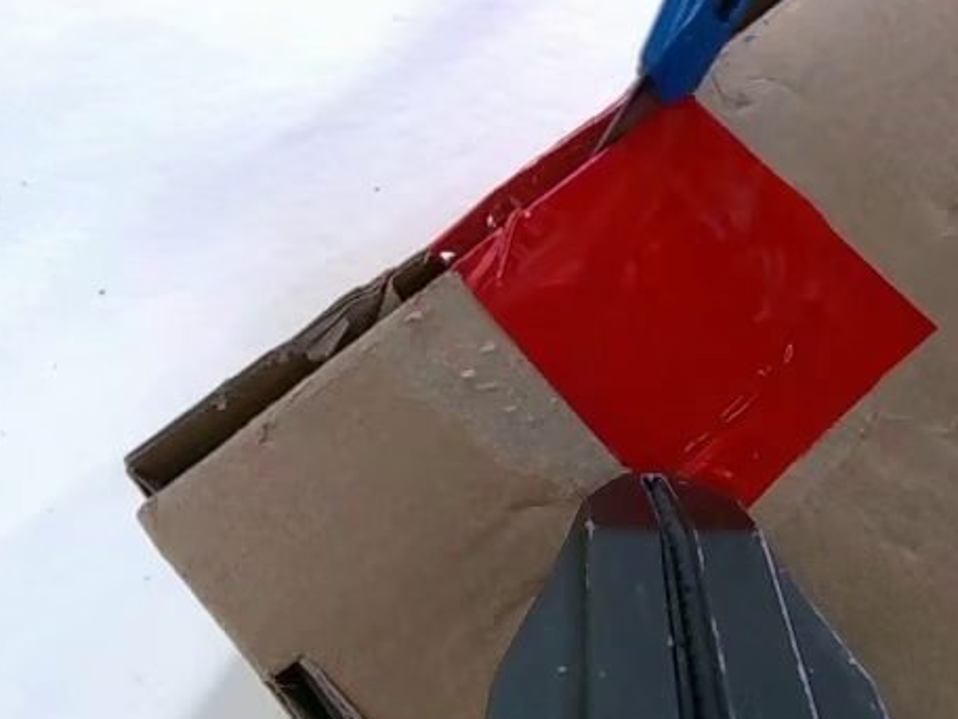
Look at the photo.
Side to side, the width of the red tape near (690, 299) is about 2in.
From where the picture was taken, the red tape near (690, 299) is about 4in away.
